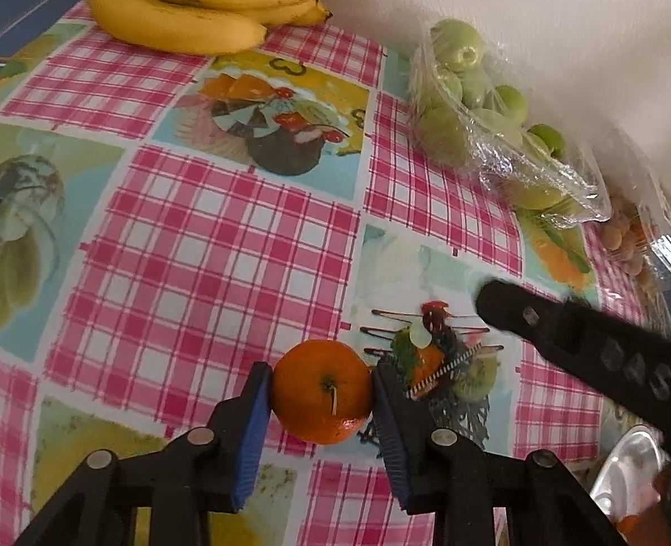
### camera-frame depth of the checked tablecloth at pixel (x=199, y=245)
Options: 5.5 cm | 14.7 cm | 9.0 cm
14.7 cm

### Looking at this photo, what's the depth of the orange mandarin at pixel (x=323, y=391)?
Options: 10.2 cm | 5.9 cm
10.2 cm

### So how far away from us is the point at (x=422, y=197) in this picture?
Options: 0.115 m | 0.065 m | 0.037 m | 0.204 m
0.204 m

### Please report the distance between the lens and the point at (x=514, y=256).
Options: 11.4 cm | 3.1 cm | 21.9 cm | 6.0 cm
21.9 cm

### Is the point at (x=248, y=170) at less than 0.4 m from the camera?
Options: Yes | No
Yes

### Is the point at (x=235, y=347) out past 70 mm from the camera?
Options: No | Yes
Yes

